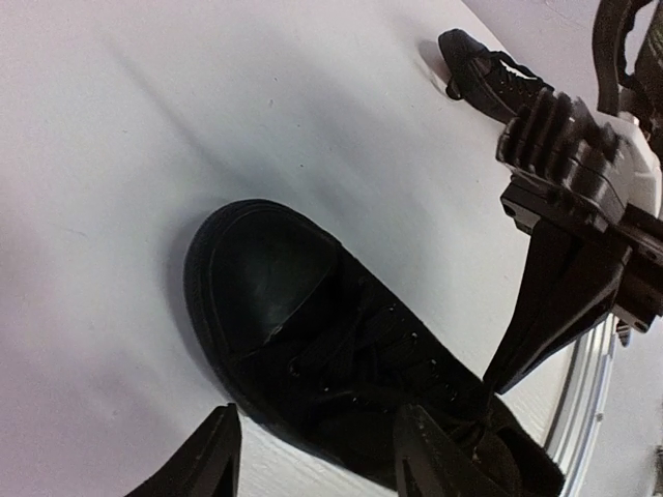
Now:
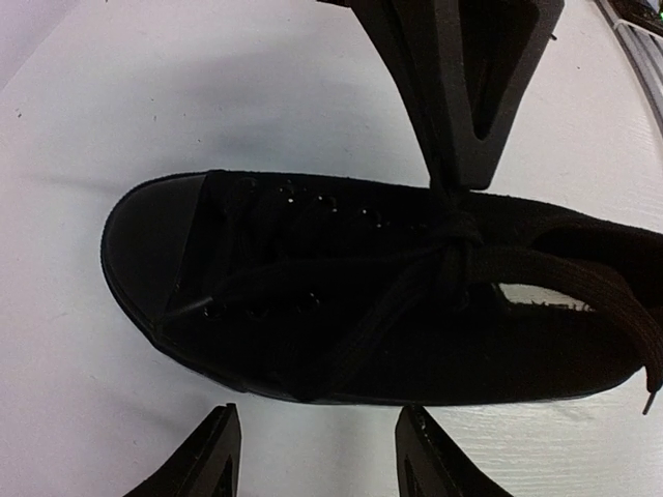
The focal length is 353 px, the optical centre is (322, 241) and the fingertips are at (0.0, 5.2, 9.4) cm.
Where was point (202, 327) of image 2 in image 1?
[276, 373]
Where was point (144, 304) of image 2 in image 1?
[232, 327]
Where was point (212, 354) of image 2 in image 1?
[272, 397]
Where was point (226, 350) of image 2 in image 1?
[285, 399]
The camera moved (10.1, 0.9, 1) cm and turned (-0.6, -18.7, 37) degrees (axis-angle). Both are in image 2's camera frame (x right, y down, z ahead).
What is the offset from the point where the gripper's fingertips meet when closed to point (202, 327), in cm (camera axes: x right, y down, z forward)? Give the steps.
Match in image 1: (276, 373)
Lens distortion: small
Corrected for the turn = (276, 373) rotated by (0.6, 18.7, -37) degrees = (477, 339)
Parallax in x = 477 - 202 = 275 px
Pixels from centre = 477 - 322 = 155 px
Depth = (focal length · move right - pixels from centre · move ahead) / parallax = (353 · 10.1 - 155 · 1) / 275 = (3565.3 - 155) / 275 = 3410.3 / 275 = 12.4 cm
Right of the camera ≈ -4.5 cm
Down from the camera ≈ 3.2 cm
Offset = (right, down, depth) - fingertips = (-4.5, 3.2, 12.4) - (0.0, 5.2, 9.4) = (-4.5, -2.0, 3.0) cm
Between the fingers? no
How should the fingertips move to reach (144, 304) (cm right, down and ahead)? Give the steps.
Match in image 1: (232, 327)
Lens distortion: large, but it mostly cancels out here
Corrected for the turn = (232, 327) rotated by (0.6, 18.7, -37) degrees = (409, 324)
Parallax in x = 409 - 144 = 265 px
Pixels from centre = 409 - 322 = 87 px
Depth = (focal length · move right - pixels from centre · move ahead) / parallax = (353 · 10.1 - 87 · 1) / 265 = (3565.3 - 87) / 265 = 3478.3 / 265 = 13.1 cm
Right of the camera ≈ -7.3 cm
Down from the camera ≈ 2.6 cm
Offset = (right, down, depth) - fingertips = (-7.3, 2.6, 13.1) - (0.0, 5.2, 9.4) = (-7.3, -2.6, 3.7) cm
Between the fingers? no
